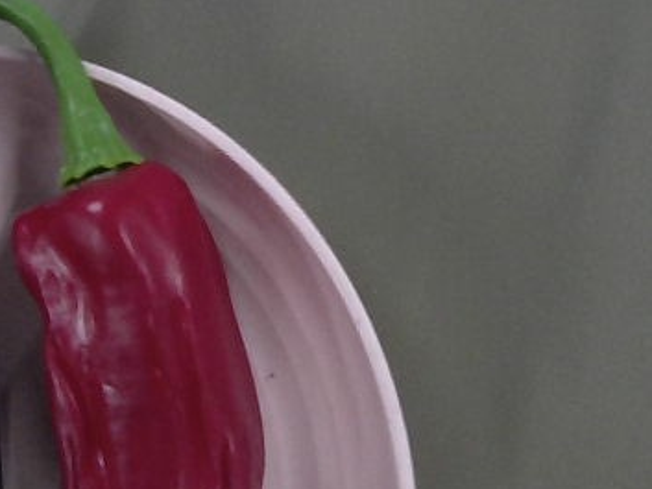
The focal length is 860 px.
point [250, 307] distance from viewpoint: 18.8 cm
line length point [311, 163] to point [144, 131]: 4.2 cm
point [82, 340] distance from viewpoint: 15.9 cm
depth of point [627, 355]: 19.2 cm
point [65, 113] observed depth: 16.8 cm
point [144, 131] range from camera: 17.9 cm
